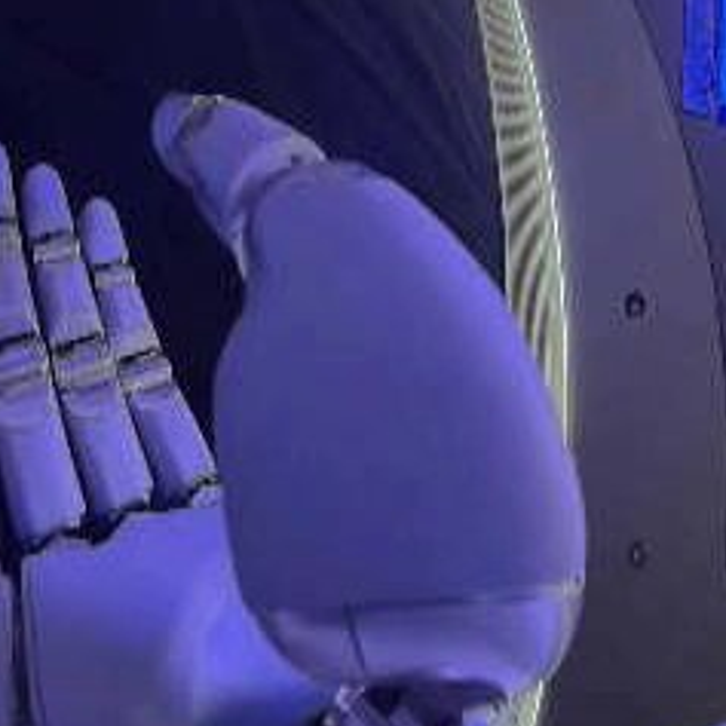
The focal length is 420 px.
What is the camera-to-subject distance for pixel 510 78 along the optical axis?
175.1 centimetres

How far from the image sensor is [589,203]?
155.0 cm

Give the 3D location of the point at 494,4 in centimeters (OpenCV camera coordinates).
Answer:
(79.3, -141.2, 180.1)

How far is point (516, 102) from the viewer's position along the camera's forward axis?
68.31 inches

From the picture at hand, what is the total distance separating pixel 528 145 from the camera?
5.590 feet

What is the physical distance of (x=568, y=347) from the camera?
1604 mm

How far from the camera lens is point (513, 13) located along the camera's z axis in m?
1.752

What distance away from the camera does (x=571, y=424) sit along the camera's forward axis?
156.2cm

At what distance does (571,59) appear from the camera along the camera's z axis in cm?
157.5

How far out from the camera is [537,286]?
5.333 ft
